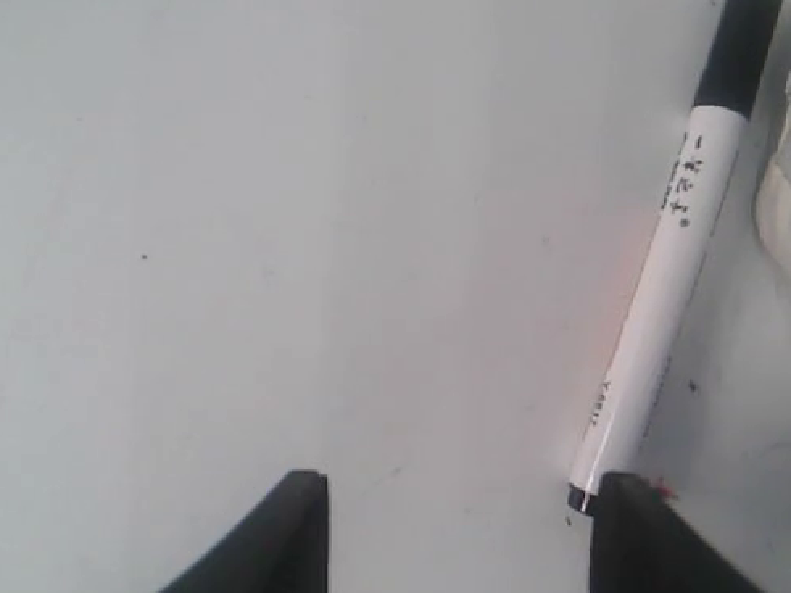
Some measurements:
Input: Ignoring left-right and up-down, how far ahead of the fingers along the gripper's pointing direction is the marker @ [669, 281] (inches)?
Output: around 3.0 in
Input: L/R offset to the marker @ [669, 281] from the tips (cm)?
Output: right by 4.8 cm
